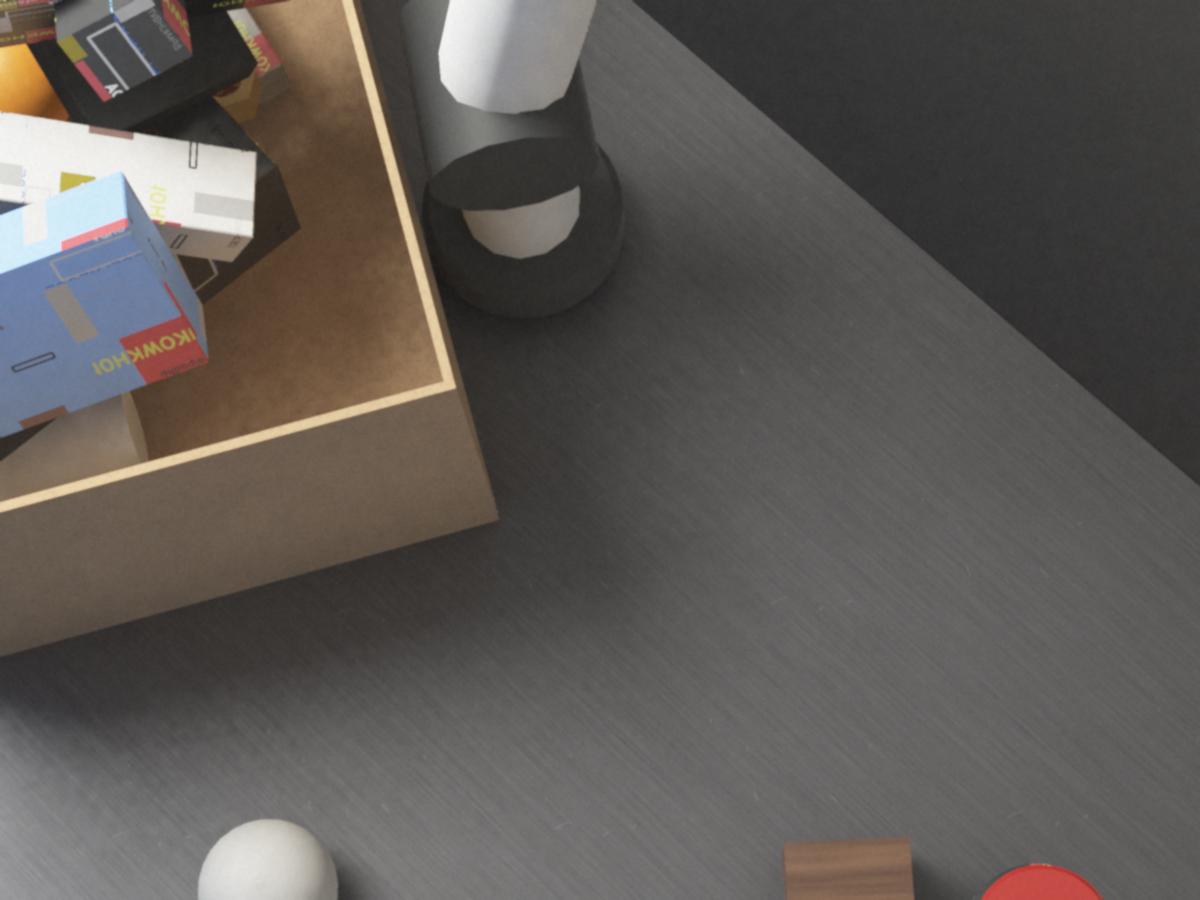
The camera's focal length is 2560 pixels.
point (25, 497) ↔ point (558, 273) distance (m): 0.33
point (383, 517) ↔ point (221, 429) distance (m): 0.13
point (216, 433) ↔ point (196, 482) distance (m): 0.20
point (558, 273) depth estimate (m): 1.31
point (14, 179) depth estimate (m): 1.15
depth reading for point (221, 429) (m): 1.33
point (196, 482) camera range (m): 1.13
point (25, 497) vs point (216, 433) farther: point (216, 433)
